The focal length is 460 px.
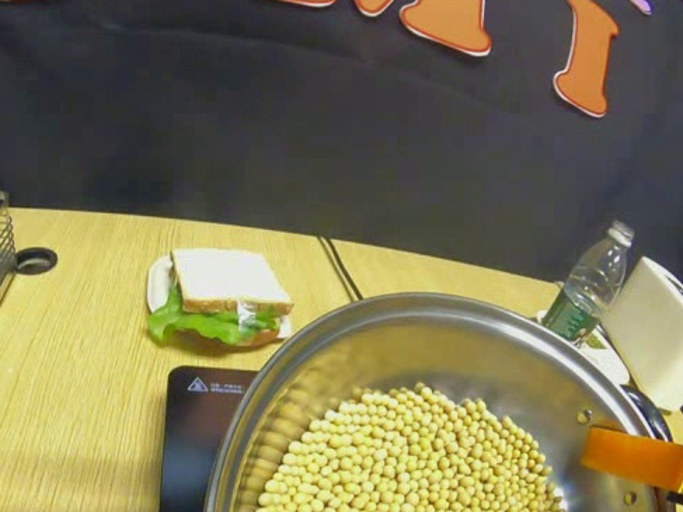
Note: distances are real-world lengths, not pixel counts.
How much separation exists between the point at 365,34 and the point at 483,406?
0.540m

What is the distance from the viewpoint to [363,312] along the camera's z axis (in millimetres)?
244

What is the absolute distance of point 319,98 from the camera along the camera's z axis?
0.612 m

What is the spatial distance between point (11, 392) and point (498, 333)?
384mm

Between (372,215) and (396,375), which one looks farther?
(372,215)

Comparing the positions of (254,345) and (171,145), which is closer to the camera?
(254,345)

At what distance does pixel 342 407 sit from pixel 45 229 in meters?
0.519

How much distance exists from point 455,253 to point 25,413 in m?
0.746

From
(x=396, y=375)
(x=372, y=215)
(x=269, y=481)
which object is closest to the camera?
(x=269, y=481)

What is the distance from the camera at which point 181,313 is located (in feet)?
1.313

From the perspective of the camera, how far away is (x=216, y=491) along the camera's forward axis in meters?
0.122

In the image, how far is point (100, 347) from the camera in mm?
361

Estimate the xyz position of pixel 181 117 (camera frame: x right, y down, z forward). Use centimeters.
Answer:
(-20.2, -22.6, 57.4)

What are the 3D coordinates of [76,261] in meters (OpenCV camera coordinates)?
(-0.317, 0.001, 0.474)

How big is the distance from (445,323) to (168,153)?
0.494 m

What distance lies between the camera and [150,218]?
2.087ft

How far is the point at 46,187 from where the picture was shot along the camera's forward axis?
0.573 m

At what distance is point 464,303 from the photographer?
28.6 centimetres

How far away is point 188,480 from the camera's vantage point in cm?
22.7

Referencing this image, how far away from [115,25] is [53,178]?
0.287 meters

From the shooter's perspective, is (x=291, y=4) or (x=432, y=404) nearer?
(x=432, y=404)

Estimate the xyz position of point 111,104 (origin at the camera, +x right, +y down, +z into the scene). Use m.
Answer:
(-0.289, -0.252, 0.532)

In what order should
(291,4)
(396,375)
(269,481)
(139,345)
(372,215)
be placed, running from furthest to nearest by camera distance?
1. (372,215)
2. (291,4)
3. (139,345)
4. (396,375)
5. (269,481)
